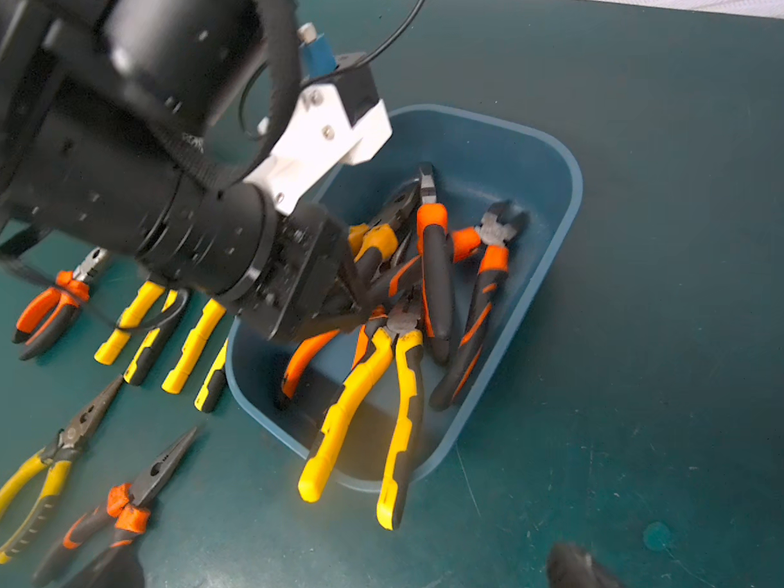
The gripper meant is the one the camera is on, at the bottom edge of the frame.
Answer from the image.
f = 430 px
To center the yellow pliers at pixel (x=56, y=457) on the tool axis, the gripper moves 24.1 cm to the left and 17.0 cm down.
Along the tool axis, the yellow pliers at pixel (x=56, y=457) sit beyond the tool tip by 22.4 cm.
